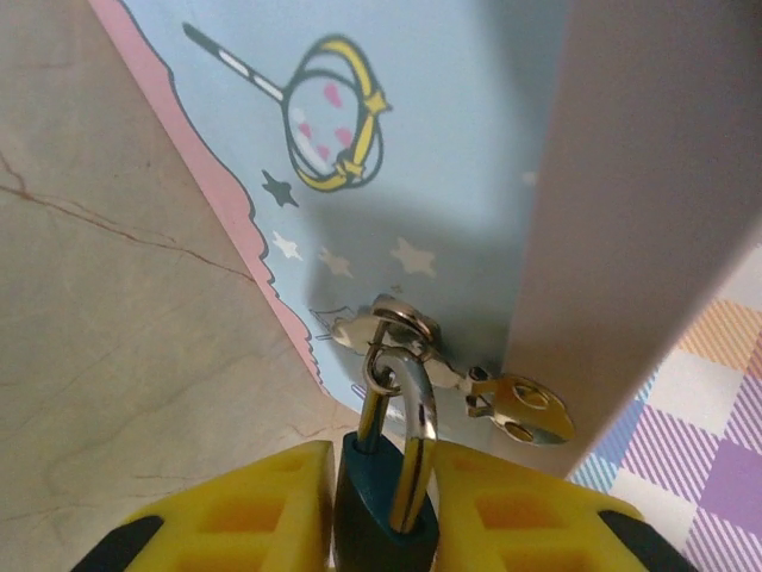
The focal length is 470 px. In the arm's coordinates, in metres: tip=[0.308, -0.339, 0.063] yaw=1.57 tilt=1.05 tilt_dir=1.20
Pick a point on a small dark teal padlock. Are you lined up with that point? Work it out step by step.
Small dark teal padlock: at (370, 505)
Going straight down, the gripper lands at: (222, 374)
Error right in the image ~ -0.011 m (measured parallel to the ground, though from here the point appears right of the landing spot)
Error up in the image ~ 0.010 m (measured parallel to the ground, though from here the point appears below the landing spot)
Image right, in the arm's axes = (cos(yaw), sin(yaw)) = (cos(1.57), sin(1.57)) = (0.001, 1.000)
Image up, in the arm's axes = (-sin(yaw), cos(yaw)) = (-1.000, 0.001)
Move = error right * image right + error up * image up = -0.011 * (0.001, 1.000) + 0.010 * (-1.000, 0.001) = (-0.010, -0.011) m
Target = tip + move = (0.308, -0.339) + (-0.010, -0.011) = (0.298, -0.350) m
Distance to move = sqrt((-0.010)**2 + (-0.011)**2) = 0.015 m
Lined up (within 0.02 m)? 0.015 < 0.02, so yes
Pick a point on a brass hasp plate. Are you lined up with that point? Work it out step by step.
Brass hasp plate: at (524, 409)
Going straight down, the gripper lands at: (222, 374)
Error right in the image ~ 0.009 m
Error up in the image ~ 0.026 m (measured parallel to the ground, though from here the point appears below the landing spot)
Image right, in the arm's axes = (cos(yaw), sin(yaw)) = (cos(1.57), sin(1.57)) = (0.001, 1.000)
Image up, in the arm's axes = (-sin(yaw), cos(yaw)) = (-1.000, 0.001)
Move = error right * image right + error up * image up = 0.009 * (0.001, 1.000) + 0.026 * (-1.000, 0.001) = (-0.026, 0.009) m
Target = tip + move = (0.308, -0.339) + (-0.026, 0.009) = (0.282, -0.330) m
Distance to move = sqrt((-0.026)**2 + 0.009**2) = 0.028 m
Lined up (within 0.02 m)? 0.028 >= 0.02, so no
